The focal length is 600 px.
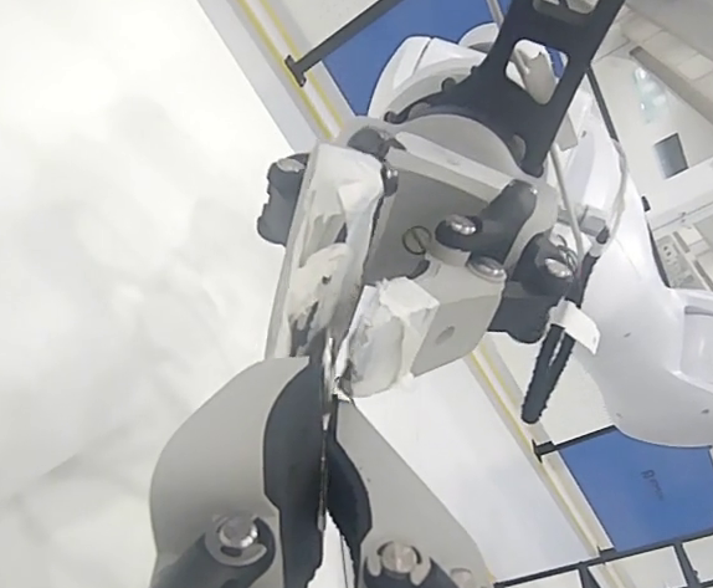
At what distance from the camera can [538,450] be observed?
4.527 metres

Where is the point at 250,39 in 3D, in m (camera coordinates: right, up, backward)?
(-0.499, 1.174, -2.980)

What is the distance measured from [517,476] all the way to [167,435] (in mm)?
3879

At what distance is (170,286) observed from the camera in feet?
1.058

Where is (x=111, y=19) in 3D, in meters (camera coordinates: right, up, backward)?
(-0.155, 0.172, -0.396)

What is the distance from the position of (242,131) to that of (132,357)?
308 millimetres

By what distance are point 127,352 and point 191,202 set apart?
14.5cm

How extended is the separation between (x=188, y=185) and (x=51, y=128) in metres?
0.109

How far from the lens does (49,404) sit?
21.3cm

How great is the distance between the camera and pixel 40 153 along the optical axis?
276mm

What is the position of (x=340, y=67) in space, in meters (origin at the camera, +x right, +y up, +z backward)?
(-0.078, 1.062, -3.054)

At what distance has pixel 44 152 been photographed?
0.278m

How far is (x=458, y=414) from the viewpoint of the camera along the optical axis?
3236 mm

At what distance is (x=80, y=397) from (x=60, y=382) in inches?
0.40

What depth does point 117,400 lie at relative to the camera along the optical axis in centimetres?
24.6

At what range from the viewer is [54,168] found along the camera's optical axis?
279 mm

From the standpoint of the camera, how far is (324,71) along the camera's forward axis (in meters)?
3.079
